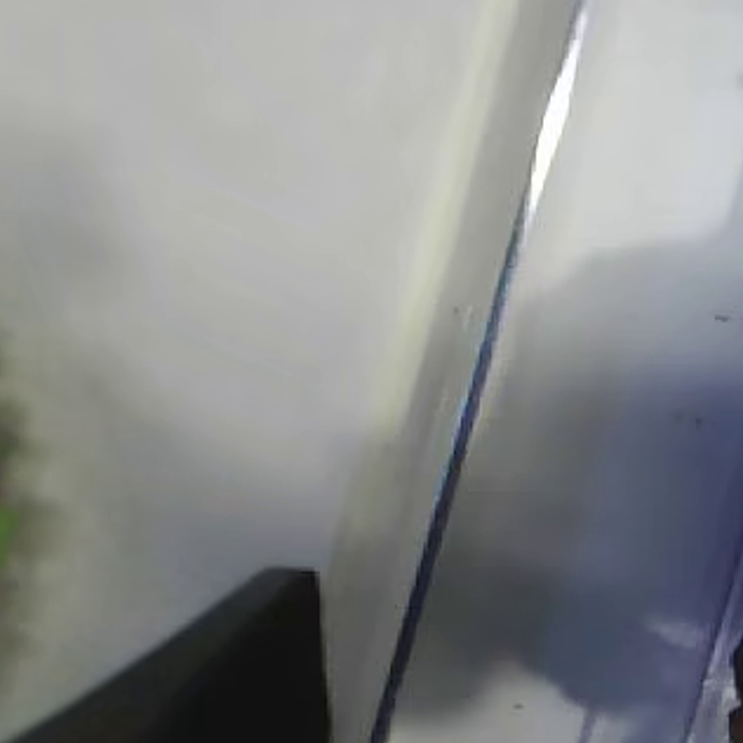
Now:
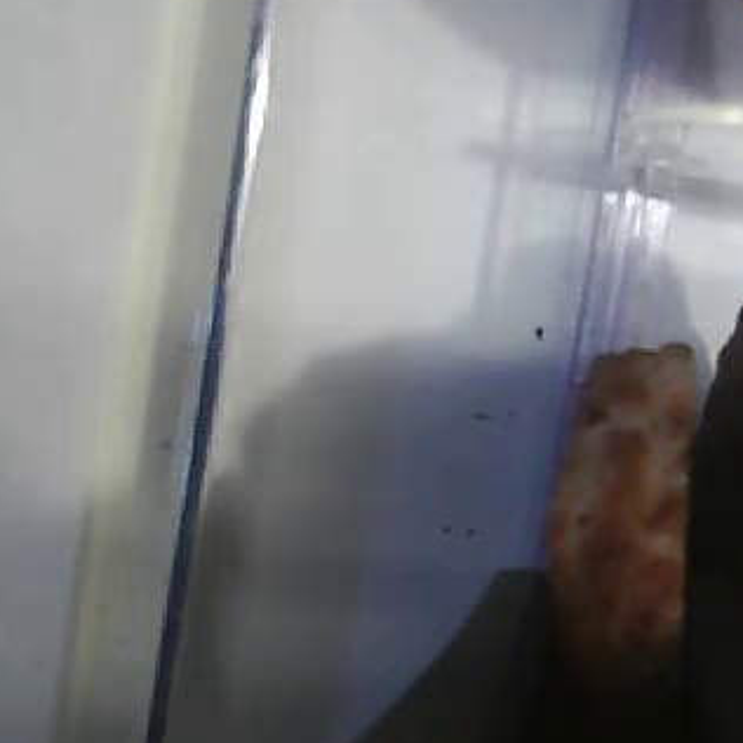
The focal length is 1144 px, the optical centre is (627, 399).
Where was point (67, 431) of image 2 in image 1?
[379, 292]
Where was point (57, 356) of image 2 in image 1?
[379, 228]
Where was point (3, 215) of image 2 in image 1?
[350, 105]
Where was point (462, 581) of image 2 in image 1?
[689, 463]
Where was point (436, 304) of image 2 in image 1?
[695, 215]
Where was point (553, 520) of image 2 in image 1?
out of view
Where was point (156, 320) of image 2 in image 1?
[461, 206]
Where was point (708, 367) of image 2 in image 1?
out of view
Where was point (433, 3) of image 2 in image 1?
out of view
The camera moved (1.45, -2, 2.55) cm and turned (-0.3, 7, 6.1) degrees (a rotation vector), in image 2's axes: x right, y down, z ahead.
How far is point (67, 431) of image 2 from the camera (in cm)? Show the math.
Same point in image 1: (379, 292)
Lens distortion: small
Without the rotation = (379, 292) rotated by (0.3, -7, -6.1) degrees = (217, 318)
Disparity in x = 217 - 67 = 150 px
Pixels from centre = 217 - 627 = -410 px
Depth = (focal length × move right - pixels from centre × move ahead) / disparity = (1144 × 1.45 - (-410) × 2.55) / 150 = (1658.8 - (-1045.5)) / 150 = 2704.3 / 150 = 18.0 cm
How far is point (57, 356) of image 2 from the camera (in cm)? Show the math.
Same point in image 1: (379, 228)
Lens distortion: small
Without the rotation = (379, 228) rotated by (0.3, -7, -6.1) degrees = (210, 252)
Disparity in x = 210 - 57 = 153 px
Pixels from centre = 210 - 627 = -417 px
Depth = (focal length × move right - pixels from centre × move ahead) / disparity = (1144 × 1.45 - (-417) × 2.55) / 153 = (1658.8 - (-1063.35)) / 153 = 2722.15 / 153 = 17.8 cm
